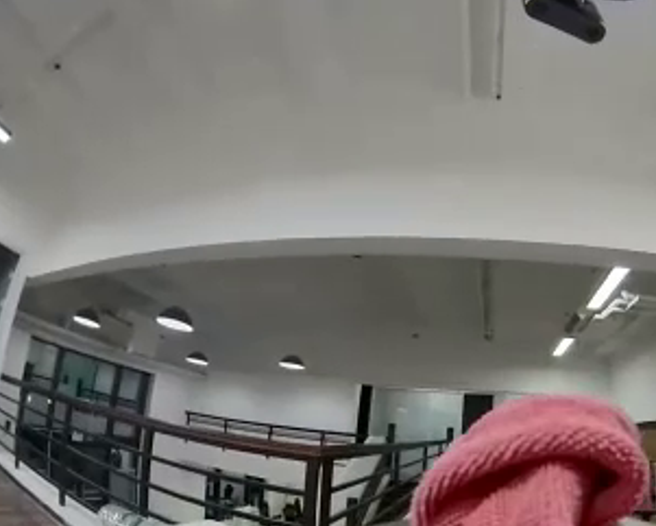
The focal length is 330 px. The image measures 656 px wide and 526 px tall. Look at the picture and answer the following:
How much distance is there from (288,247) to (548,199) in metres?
1.446

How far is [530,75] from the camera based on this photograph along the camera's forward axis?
5.983 ft

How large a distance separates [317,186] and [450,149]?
2.563 ft

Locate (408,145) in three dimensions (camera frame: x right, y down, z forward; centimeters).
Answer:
(42.6, -70.8, 196.6)

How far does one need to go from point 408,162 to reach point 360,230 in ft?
1.646

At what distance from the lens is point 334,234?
5.994 ft

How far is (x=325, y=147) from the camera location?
2142mm

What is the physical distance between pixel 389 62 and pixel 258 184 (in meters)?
1.175

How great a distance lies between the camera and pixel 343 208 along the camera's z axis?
188.9 centimetres

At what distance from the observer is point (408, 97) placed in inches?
84.44

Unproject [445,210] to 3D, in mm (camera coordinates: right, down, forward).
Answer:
(584, -293, 1686)

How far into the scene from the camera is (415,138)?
1.975m

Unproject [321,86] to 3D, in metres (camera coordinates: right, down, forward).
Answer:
(-0.120, -1.210, 2.386)

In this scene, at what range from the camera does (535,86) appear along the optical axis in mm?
1836

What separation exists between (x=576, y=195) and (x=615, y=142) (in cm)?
58.0

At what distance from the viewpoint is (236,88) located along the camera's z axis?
261.4 cm

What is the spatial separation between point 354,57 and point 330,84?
24.2 centimetres

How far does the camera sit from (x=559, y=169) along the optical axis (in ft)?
5.225
